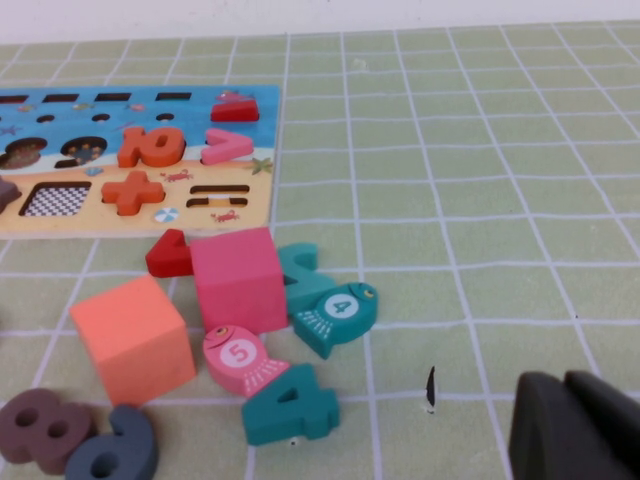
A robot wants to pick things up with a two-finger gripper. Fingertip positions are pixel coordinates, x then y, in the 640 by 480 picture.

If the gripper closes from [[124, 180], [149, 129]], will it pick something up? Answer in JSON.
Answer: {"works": true}

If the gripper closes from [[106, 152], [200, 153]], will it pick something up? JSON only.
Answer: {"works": true}

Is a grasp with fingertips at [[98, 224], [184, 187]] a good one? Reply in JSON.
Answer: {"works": true}

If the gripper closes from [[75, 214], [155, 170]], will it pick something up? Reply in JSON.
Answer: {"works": false, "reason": "blocked"}

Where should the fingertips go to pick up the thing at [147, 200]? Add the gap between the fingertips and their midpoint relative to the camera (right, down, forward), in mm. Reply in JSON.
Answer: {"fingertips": [[95, 218], [173, 182]], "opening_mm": 53, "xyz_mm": [-106, -29, 366]}

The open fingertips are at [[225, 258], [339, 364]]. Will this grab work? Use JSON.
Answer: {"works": true}

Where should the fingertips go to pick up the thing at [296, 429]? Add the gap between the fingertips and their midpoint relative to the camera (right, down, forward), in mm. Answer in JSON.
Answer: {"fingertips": [[177, 298], [332, 249]], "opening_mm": 84, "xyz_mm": [-27, 13, 305]}

